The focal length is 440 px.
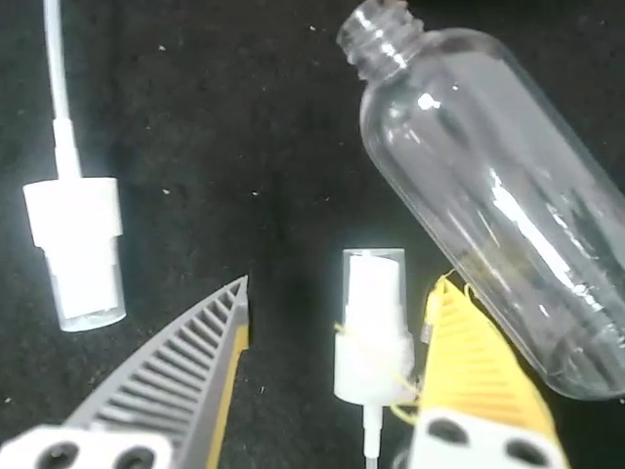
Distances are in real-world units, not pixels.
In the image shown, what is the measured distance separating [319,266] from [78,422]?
0.264 ft

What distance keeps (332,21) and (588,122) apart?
9.1cm

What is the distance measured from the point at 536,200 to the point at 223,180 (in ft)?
0.302

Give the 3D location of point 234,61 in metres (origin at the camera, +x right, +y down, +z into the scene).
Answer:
(-0.021, -0.054, 0.143)

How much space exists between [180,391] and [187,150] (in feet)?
0.259

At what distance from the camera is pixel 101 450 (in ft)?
0.226

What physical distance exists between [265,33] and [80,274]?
94mm

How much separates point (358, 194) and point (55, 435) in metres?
0.103

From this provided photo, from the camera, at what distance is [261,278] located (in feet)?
0.462

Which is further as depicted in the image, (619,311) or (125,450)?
(619,311)

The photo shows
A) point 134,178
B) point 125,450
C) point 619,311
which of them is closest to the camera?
point 125,450

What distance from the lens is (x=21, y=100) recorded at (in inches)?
5.65

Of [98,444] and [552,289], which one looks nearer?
[98,444]

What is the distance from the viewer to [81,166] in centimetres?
14.3

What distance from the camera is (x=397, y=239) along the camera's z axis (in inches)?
5.58

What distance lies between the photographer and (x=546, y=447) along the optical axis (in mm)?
72

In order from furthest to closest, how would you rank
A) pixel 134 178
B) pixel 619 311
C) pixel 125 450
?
pixel 134 178 > pixel 619 311 > pixel 125 450

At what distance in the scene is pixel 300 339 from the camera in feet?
0.456

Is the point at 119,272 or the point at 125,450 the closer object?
the point at 125,450

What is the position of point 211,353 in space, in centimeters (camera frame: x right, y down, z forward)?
(-2.0, 2.8, 9.8)

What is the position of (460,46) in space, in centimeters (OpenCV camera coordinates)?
(4.6, -5.3, 12.9)

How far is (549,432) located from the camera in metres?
0.077

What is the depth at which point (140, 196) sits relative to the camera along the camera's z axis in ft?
0.465
